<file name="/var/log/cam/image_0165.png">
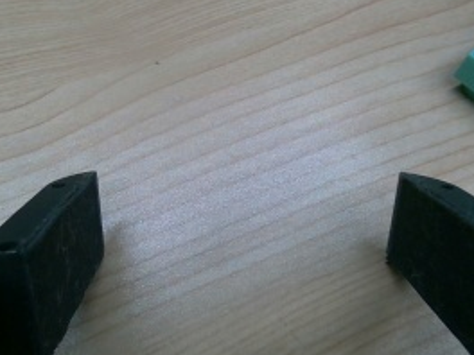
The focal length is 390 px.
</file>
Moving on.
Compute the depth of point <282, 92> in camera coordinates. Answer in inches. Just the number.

5.2

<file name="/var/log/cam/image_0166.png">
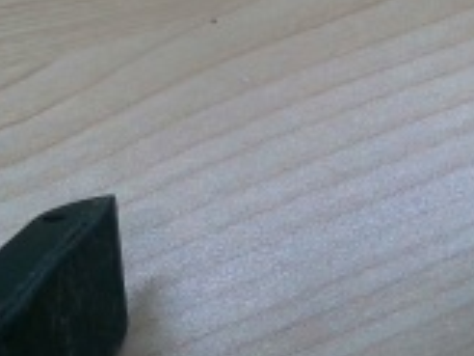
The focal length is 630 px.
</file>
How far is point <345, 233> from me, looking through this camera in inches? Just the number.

4.3

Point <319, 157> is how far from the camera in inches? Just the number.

4.7

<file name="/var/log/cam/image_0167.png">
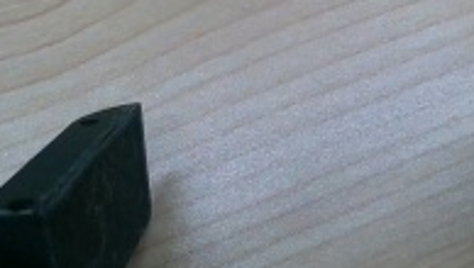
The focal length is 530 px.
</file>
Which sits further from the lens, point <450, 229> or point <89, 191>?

point <450, 229>

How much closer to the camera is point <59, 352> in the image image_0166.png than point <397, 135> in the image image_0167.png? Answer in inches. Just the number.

1.6

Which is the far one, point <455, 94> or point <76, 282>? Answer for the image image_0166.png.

point <455, 94>

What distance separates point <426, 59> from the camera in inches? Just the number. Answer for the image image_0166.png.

5.1

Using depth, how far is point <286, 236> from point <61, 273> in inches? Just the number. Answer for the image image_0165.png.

2.4

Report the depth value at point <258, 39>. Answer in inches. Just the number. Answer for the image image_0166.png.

5.3

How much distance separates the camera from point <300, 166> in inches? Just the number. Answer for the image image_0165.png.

4.6

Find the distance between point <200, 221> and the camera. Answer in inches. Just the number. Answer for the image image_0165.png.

4.2

